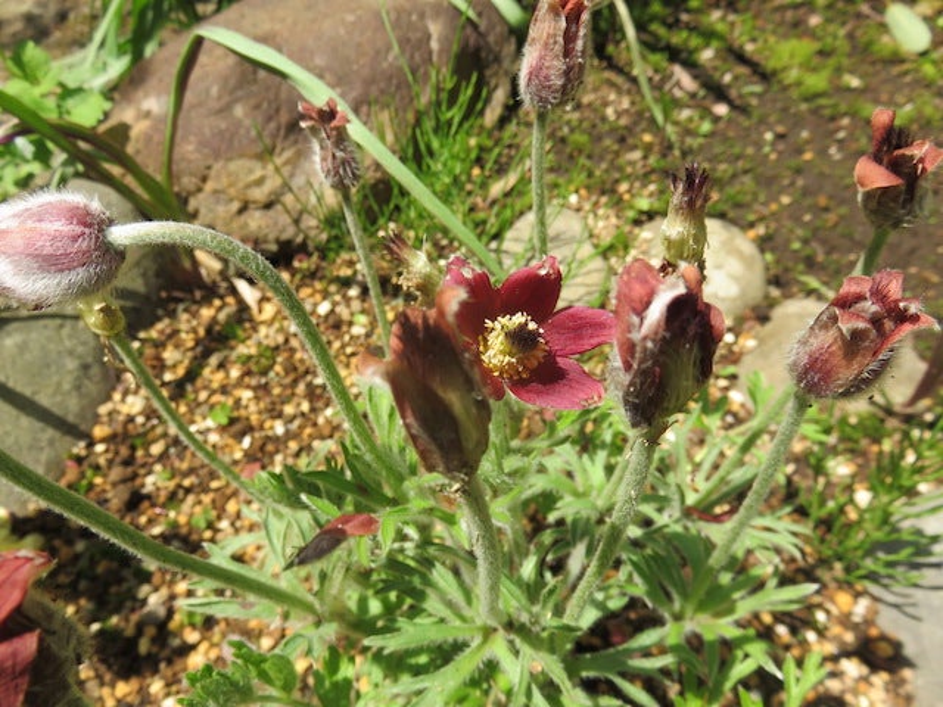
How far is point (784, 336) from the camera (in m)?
0.488
